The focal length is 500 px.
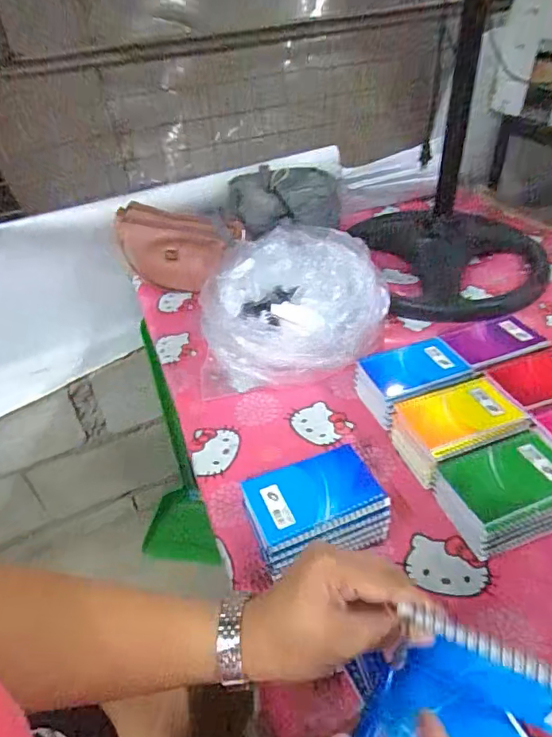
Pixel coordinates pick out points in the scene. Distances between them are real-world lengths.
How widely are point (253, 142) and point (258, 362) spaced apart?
0.581 meters

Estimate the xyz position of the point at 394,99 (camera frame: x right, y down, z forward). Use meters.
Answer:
(0.256, -0.583, 1.087)

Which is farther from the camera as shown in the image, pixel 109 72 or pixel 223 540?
pixel 109 72

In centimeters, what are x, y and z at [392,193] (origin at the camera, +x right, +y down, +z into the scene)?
(26.3, -39.6, 113.4)

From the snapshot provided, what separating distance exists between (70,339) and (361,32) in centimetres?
83.9

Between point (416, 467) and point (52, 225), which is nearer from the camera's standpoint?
point (416, 467)

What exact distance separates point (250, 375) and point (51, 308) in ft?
1.727

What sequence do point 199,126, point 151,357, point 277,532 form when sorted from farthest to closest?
point 199,126, point 151,357, point 277,532

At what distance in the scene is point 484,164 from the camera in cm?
122.9

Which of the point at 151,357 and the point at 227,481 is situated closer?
the point at 227,481

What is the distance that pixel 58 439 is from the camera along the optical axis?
1.169m

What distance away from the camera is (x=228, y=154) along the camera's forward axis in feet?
3.540

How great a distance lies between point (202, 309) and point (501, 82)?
2.804 ft

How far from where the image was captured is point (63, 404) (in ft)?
3.707

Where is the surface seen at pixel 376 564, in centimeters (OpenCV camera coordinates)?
(6.5, 12.6, 32.3)

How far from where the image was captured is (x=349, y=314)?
0.734 meters

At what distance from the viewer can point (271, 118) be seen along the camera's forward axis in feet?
3.385

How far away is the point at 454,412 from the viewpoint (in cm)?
60.0

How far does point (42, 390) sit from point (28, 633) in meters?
0.856

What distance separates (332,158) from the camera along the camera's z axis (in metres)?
1.009

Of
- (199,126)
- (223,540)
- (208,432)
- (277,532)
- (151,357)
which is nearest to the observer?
(277,532)

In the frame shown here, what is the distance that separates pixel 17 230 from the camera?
0.894 meters

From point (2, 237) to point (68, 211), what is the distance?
0.124 meters
